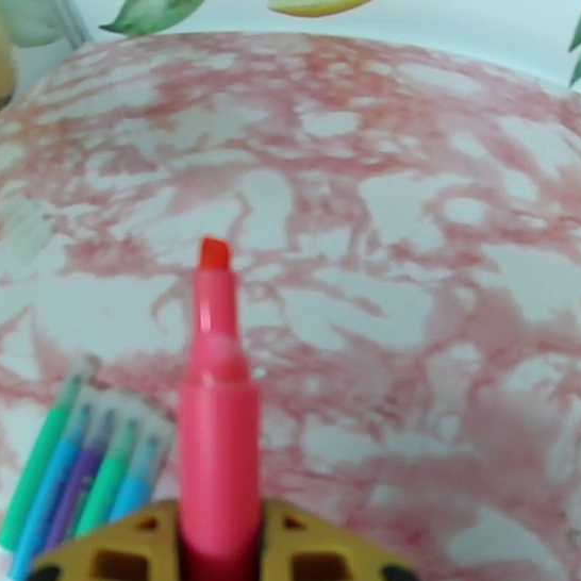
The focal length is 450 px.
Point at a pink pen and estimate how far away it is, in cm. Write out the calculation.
Pixel: (219, 396)
Edges: (180, 443), (258, 442)
Apparent size = sqrt((258 - 180)^2 + (443 - 442)^2) = 78 px
Physical size ≈ 1.4 cm
Distance = focal length * physical size / apparent size = 450 * 1.4 / 78 = 8.1 cm
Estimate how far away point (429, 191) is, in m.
0.27
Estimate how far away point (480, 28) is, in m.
0.33
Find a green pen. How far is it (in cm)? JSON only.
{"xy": [84, 369], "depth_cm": 26.5}
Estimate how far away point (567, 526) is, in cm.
14.1
